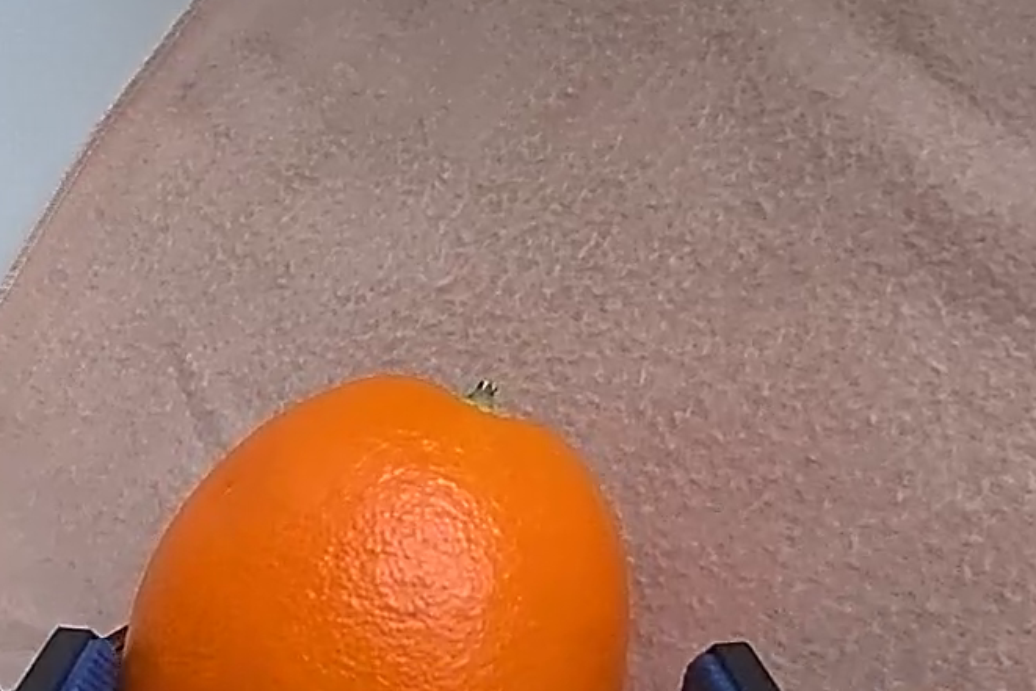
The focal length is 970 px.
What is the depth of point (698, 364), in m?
0.142
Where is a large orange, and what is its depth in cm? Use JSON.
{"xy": [381, 618], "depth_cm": 9.6}
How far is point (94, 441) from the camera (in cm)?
20.8
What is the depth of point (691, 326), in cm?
14.5
